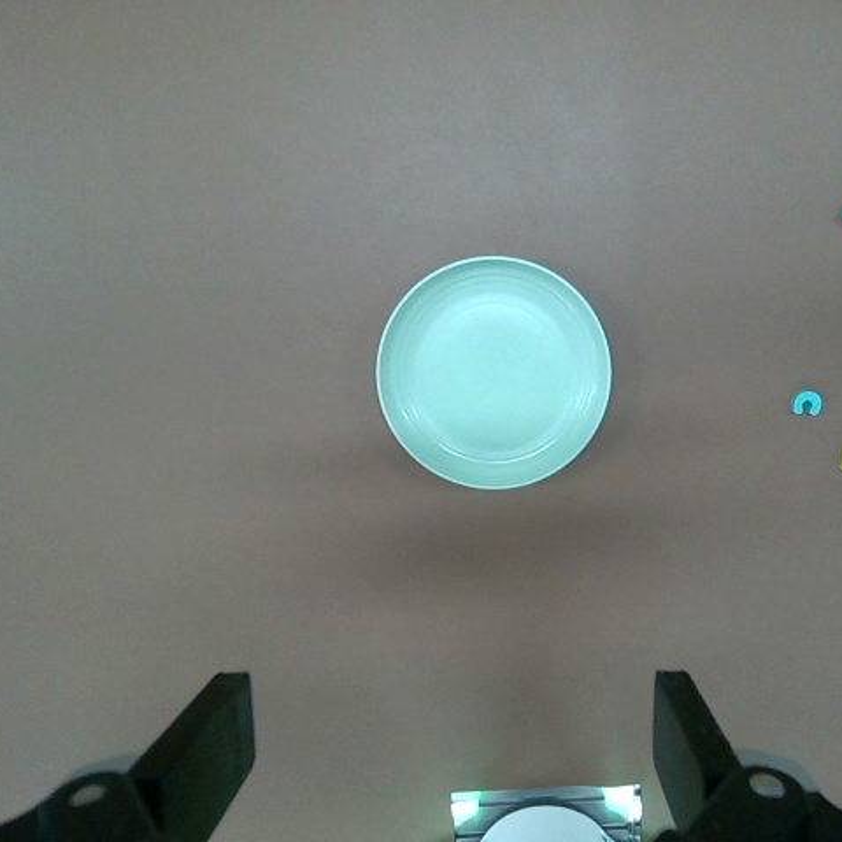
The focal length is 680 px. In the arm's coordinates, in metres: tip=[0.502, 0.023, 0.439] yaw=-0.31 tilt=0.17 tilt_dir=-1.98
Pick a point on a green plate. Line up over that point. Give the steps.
Green plate: at (495, 351)
Where the gripper would land: (494, 373)
Offset right in the picture ≈ 0.001 m
Offset up in the picture ≈ 0.018 m
Picture right, in the arm's axes = (cos(yaw), sin(yaw)) = (cos(-0.31), sin(-0.31)) = (0.952, -0.305)
Picture up, in the arm's axes = (-sin(yaw), cos(yaw)) = (0.305, 0.952)
Move = offset right × picture right + offset up × picture up = 0.001 × (0.952, -0.305) + 0.018 × (0.305, 0.952) = (0.006, 0.017) m
Target = tip + move = (0.502, 0.023) + (0.006, 0.017) = (0.508, 0.040) m
Length of the move = √(0.006² + 0.017²) = 0.018 m
Already lined up (within 0.02 m)? 0.018 < 0.02, so yes
